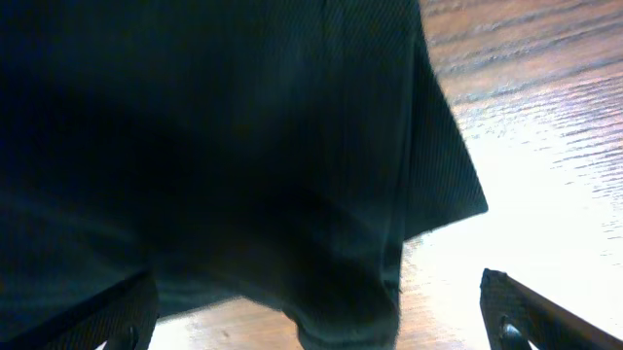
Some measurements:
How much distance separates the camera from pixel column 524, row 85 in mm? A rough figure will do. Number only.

104

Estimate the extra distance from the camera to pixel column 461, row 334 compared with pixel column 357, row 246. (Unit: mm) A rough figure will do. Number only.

24

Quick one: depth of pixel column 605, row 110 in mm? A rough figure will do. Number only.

106

